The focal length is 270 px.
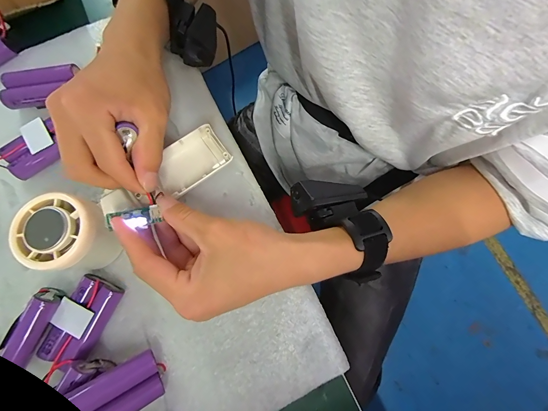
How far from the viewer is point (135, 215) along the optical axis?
0.655ft

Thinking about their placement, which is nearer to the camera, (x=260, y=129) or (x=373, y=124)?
(x=373, y=124)

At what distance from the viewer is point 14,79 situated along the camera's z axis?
0.845ft

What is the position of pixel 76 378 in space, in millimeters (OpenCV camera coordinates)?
(-138, 121, 191)

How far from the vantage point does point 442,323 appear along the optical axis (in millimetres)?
928

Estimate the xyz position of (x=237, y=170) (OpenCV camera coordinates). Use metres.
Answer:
(-0.034, -0.032, 0.252)

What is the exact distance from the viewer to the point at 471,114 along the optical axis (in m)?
0.201

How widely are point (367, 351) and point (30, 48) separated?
56.7 centimetres

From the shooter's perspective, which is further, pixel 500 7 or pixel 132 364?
pixel 132 364

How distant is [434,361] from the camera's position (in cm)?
90.5

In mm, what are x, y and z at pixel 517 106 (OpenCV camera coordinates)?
(159, -64, 178)

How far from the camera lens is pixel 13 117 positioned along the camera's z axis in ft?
0.882

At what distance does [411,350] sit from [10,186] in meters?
1.090

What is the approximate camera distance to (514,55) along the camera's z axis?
15.2cm

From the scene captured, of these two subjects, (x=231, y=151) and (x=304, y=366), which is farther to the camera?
(x=231, y=151)

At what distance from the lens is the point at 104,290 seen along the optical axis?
22.1 cm

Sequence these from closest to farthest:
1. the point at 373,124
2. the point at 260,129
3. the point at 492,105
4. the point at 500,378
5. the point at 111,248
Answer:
the point at 492,105 → the point at 111,248 → the point at 373,124 → the point at 260,129 → the point at 500,378

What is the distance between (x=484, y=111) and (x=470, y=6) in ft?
0.248

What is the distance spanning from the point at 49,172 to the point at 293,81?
26.4 centimetres

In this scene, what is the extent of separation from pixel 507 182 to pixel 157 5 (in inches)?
13.11

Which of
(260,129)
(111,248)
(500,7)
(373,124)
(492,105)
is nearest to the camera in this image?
(500,7)

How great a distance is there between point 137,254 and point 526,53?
25.2cm

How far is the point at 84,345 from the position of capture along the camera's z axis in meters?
0.213
